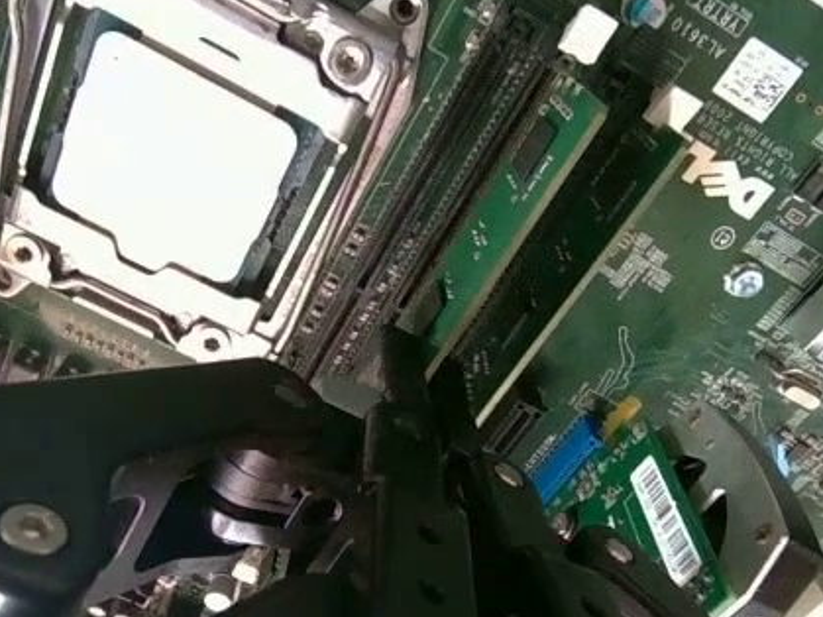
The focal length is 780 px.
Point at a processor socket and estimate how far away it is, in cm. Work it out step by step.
Location: (203, 114)
Edge pixels: (1, 111), (367, 183)
Size in pixels = √((367 - 1)² + (183 - 111)²) = 373 px
True size ≈ 7.7 cm
Depth = focal length · true size / size in pixels = 780 · 7.7 / 373 = 16.1 cm
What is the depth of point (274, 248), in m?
0.17
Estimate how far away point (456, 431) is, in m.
0.14
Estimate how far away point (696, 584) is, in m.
0.14
